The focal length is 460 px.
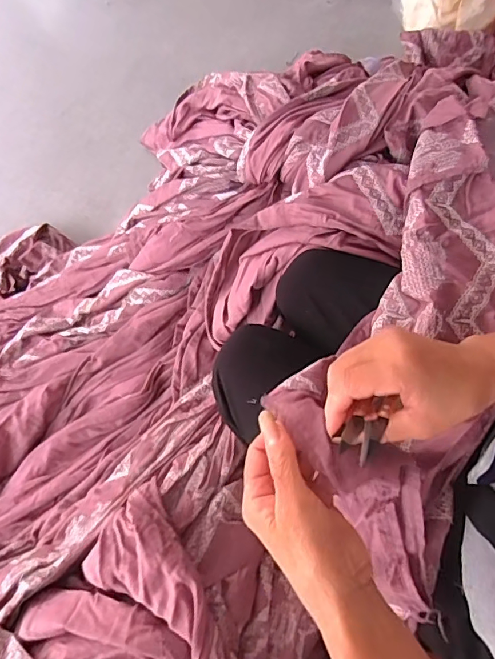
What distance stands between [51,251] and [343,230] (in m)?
0.601

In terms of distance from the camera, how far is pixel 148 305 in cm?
71.9

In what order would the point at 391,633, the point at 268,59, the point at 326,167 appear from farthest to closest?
1. the point at 268,59
2. the point at 326,167
3. the point at 391,633

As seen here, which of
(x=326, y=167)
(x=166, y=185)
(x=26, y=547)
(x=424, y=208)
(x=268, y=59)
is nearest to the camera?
(x=424, y=208)

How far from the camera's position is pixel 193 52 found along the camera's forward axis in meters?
1.049

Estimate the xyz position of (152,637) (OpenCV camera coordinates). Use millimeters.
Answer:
(-88, 299, 527)

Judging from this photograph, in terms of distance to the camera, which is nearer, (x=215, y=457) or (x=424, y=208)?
(x=424, y=208)

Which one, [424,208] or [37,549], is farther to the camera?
[37,549]

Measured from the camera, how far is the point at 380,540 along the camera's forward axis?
1.314ft

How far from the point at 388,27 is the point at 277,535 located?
3.761 feet

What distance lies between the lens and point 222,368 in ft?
1.736

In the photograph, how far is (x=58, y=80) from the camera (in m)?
1.079

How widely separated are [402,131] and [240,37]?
693 millimetres

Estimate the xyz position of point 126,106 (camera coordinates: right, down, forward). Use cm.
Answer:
(-27.5, -51.8, 102.5)

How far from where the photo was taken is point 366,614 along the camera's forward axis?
286 millimetres

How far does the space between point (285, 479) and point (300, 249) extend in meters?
0.323

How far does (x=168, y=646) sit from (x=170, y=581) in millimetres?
56

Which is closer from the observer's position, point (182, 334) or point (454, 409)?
point (454, 409)

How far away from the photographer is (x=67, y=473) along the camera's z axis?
68.1cm

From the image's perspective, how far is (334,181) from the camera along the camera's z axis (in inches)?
22.07

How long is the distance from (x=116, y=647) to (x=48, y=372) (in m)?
0.366

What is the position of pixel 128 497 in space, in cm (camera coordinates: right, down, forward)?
(-13.4, 19.0, 60.1)

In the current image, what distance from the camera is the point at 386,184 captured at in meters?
0.538
